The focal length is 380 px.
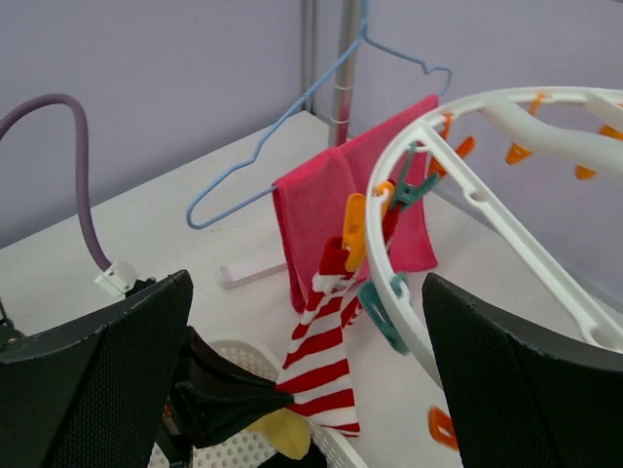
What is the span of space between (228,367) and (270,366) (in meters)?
0.130

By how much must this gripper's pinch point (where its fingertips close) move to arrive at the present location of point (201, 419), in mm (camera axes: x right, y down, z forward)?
(-82, 125, 141)

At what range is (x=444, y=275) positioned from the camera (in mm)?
613

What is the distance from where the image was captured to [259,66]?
0.794m

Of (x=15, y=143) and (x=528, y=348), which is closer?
(x=528, y=348)

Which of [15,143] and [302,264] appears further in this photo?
[15,143]

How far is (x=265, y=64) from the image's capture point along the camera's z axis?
80.2cm

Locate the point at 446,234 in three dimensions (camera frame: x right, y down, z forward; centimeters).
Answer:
(23.5, 0.2, 67.1)

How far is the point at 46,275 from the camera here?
1.958ft

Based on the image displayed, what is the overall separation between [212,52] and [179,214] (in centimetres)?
30.9

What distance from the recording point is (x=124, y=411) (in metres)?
0.093

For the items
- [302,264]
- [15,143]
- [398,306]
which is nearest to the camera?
[398,306]

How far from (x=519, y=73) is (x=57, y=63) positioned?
67.7 cm

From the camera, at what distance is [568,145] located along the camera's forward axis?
244 mm

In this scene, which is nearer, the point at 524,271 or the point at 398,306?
the point at 398,306

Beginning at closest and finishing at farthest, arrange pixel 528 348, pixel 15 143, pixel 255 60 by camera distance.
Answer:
pixel 528 348
pixel 15 143
pixel 255 60

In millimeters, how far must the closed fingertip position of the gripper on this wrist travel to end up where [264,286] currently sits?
454

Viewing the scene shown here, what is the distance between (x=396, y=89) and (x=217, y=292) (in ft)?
1.629

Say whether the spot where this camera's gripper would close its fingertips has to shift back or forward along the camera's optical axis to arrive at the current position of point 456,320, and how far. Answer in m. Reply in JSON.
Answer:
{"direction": "back", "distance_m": 0.038}

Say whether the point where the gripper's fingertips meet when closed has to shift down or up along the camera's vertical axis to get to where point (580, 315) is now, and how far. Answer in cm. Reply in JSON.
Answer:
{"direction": "down", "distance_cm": 2.1}

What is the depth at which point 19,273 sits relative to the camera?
23.59 inches

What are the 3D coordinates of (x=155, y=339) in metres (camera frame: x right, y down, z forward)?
(-0.046, 0.031, 0.111)

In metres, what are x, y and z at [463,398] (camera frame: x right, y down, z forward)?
(0.042, 0.046, 0.106)

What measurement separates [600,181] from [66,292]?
80.2 cm

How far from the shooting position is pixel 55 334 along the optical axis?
0.274ft

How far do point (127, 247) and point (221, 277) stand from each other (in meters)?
0.177

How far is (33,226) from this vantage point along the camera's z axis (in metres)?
0.676
